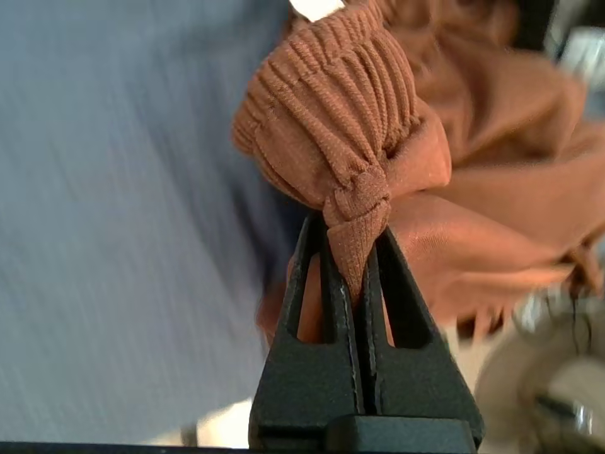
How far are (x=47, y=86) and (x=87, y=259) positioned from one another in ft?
0.278

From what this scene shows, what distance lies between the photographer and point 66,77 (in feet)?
0.643

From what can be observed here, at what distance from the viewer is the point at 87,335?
0.720 ft

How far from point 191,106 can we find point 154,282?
0.318ft

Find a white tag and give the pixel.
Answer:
(315, 7)

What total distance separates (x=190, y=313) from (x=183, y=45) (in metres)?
0.146

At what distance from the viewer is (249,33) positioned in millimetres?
231

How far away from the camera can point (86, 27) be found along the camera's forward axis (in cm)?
19.8

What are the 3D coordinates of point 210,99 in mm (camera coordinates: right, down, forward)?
(-49, -69, 225)

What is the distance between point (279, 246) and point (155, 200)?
0.076m

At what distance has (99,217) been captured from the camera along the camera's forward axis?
0.685 ft

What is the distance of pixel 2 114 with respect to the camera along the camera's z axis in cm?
19.1

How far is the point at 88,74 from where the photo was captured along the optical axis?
0.199 m

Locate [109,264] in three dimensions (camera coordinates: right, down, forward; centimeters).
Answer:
(-9.9, 1.9, 21.4)

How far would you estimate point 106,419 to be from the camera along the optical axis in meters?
0.242
